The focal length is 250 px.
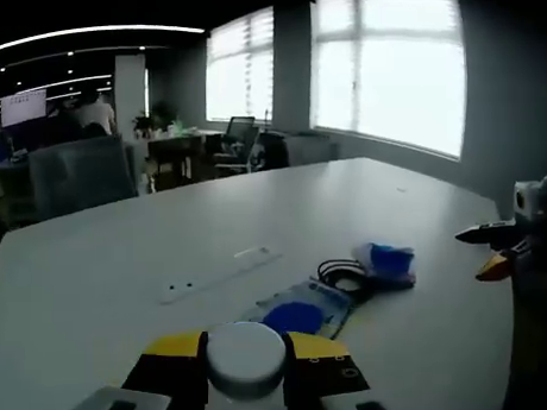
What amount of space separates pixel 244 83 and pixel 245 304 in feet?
12.959

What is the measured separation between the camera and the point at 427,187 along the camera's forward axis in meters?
1.113

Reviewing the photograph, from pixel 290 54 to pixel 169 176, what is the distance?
229.3 centimetres

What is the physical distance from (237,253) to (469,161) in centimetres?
213.6

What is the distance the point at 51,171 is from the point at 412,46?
2815mm

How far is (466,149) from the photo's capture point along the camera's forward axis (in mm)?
1652

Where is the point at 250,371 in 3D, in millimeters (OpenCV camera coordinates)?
(-7, 57, 73)

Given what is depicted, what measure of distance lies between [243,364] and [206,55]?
529.4cm

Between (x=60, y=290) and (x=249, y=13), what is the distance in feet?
14.326

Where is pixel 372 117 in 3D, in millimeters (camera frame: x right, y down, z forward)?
(1037, -915, 2367)

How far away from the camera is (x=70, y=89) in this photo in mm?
3852

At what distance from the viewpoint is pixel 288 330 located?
345mm

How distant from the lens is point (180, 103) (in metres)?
5.226

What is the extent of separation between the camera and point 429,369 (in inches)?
10.37

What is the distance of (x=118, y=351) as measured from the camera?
284 mm

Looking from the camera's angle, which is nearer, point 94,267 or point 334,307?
point 334,307

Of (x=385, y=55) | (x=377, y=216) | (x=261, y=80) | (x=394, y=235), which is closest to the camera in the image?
(x=394, y=235)

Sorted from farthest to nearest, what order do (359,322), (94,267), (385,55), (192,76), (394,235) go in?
(192,76) → (385,55) → (394,235) → (94,267) → (359,322)

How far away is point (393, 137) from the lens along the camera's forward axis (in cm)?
224.7

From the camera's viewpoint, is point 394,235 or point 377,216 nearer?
point 394,235

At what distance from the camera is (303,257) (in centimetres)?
55.4

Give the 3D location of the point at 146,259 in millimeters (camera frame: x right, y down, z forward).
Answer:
(-291, 125, 519)

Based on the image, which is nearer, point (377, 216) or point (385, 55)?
point (377, 216)
